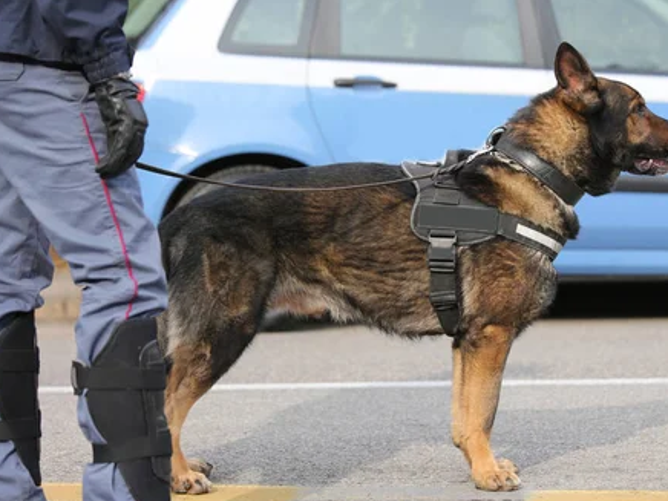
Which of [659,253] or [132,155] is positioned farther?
[659,253]

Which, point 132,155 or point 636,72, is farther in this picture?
point 636,72

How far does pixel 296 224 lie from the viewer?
408 inches

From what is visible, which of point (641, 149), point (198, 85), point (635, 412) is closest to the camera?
point (641, 149)

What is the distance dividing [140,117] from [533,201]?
297 centimetres

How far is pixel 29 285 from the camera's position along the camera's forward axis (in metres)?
8.16

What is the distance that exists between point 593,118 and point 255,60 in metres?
5.78

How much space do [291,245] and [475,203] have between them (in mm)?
618

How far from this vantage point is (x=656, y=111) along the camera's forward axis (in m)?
16.2

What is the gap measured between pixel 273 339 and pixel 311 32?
1.64 m

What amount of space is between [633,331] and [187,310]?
7.03 meters

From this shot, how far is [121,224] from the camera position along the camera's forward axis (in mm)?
7532

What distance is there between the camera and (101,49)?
7.40m

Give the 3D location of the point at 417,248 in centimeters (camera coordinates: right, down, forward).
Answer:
(27, 0, 1032)

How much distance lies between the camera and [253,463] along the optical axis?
1075 centimetres

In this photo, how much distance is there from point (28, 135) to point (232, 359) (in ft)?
8.43

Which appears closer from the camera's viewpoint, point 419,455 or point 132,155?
point 132,155

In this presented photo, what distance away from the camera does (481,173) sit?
1030 centimetres

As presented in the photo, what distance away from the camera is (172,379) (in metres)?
10.00

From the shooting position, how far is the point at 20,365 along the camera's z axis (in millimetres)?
8180

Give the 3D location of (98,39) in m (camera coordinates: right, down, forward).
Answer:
(-0.53, -0.48, 7.32)

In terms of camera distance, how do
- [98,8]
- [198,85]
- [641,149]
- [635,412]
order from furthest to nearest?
1. [198,85]
2. [635,412]
3. [641,149]
4. [98,8]

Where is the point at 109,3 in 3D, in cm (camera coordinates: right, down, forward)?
(-51, -56, 731)
